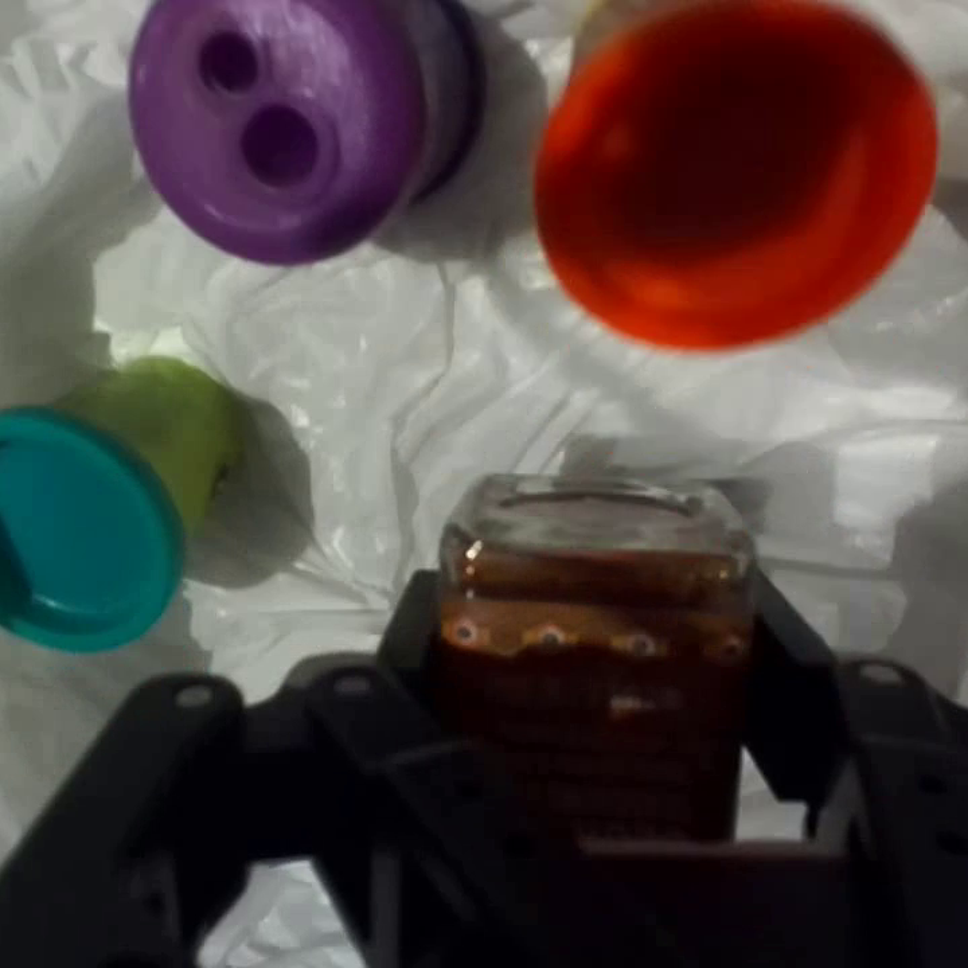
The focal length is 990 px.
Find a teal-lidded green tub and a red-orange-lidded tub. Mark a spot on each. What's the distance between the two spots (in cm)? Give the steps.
Teal-lidded green tub: pixel (75, 525), depth ≈ 18.8 cm
Red-orange-lidded tub: pixel (728, 190), depth ≈ 13.4 cm
Offset across the image ≈ 11.7 cm
Depth offset = 18.8 - 13.4 = 5.4 cm
Straight-line distance = √(offset across the image² + depth offset²) = √(11.7² + 5.4²) = 12.9 cm
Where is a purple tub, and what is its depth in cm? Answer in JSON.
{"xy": [338, 128], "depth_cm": 13.9}
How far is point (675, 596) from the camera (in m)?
0.14
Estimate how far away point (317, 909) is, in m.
0.27
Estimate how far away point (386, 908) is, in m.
0.11
